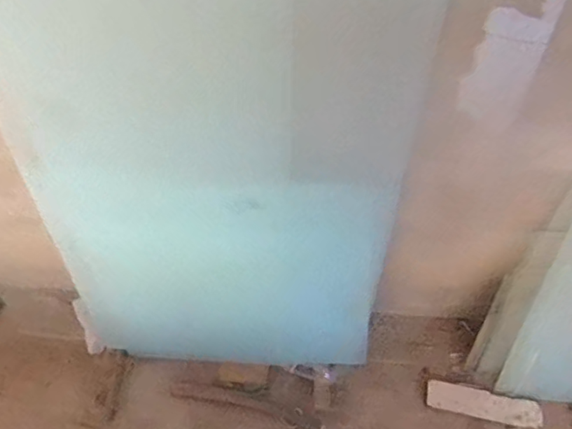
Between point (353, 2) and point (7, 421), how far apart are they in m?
1.48

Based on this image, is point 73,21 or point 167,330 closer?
point 73,21

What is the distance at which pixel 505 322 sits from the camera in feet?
4.84

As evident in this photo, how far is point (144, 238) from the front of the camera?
132.6cm

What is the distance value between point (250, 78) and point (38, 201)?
55.4 cm

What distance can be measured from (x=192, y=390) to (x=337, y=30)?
1.13 meters

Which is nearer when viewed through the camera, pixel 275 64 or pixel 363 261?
pixel 275 64

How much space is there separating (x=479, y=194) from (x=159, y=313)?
36.49 inches

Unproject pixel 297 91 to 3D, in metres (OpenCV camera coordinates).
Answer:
(0.024, -0.247, 1.036)

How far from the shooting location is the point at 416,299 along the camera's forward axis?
157.4cm

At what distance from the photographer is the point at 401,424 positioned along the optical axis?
153.9cm

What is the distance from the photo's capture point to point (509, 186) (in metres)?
1.21

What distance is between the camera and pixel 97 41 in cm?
95.5

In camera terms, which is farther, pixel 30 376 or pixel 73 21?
pixel 30 376

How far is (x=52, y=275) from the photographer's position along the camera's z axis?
65.71 inches

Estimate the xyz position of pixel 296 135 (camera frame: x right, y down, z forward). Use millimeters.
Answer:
(23, -174, 1133)

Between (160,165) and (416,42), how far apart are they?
1.998ft

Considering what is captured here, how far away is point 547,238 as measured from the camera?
4.260ft

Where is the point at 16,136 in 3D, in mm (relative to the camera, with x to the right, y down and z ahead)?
(-533, -154, 1029)

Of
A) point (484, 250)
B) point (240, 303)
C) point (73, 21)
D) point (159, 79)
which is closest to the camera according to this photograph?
point (73, 21)

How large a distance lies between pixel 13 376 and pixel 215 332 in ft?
2.07

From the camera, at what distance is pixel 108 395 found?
153.7 centimetres

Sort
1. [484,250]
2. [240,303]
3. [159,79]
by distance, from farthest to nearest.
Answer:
[240,303] → [484,250] → [159,79]
